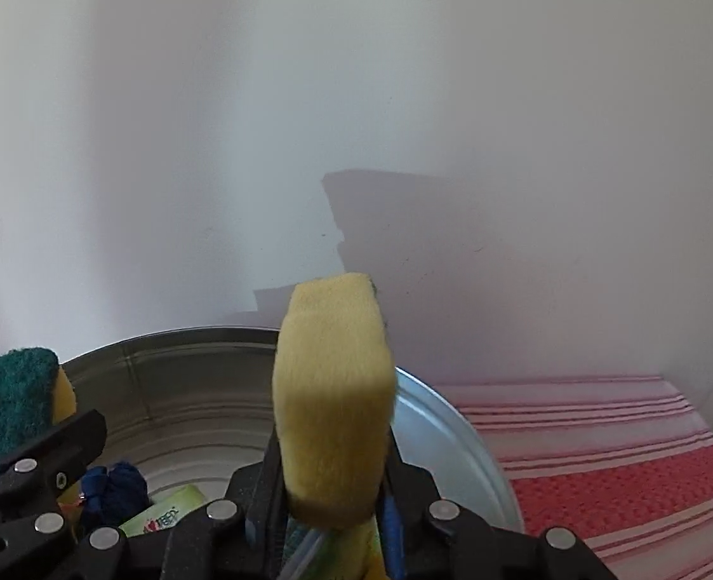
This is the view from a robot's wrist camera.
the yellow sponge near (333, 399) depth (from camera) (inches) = 3.0
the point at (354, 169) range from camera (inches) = 11.2
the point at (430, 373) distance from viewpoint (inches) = 13.9
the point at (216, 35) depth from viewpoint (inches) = 9.4
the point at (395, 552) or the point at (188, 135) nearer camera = point at (395, 552)
